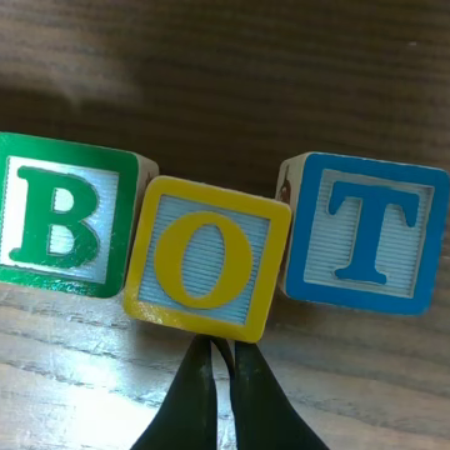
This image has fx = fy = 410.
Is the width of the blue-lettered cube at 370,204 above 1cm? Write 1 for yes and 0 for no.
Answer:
1
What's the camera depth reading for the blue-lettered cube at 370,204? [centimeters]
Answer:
8.0
